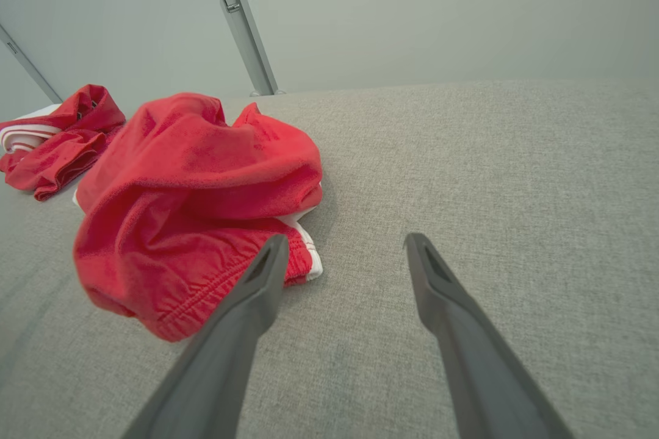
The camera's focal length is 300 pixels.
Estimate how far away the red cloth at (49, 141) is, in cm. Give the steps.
True size ≈ 15.5 cm
Edge pixels: (4, 173), (111, 99)
Size in the image = sqrt((111 - 4)^2 + (173 - 99)^2) = 130 px
Distance = focal length * true size / size in the image = 300 * 15.5 / 130 = 35.8 cm
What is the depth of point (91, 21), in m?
0.754
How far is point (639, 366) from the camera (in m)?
0.112
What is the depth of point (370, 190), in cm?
20.7
